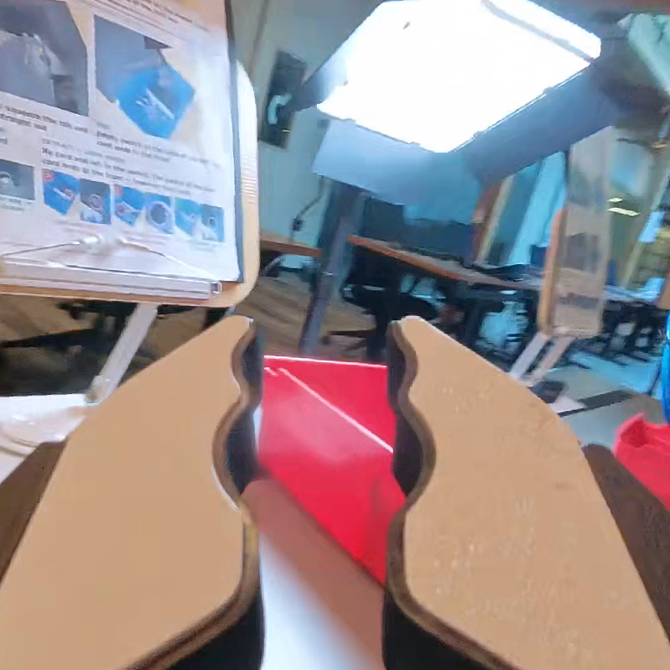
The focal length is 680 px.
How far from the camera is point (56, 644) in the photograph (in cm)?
6.5

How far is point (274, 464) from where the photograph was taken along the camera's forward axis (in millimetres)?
624

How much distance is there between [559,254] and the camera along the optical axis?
125.1 centimetres

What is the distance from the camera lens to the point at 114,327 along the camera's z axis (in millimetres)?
2665

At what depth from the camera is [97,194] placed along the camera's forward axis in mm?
510

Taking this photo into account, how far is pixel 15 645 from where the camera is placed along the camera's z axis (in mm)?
65

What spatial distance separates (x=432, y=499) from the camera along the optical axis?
0.084 metres

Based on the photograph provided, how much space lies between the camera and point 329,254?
978 millimetres
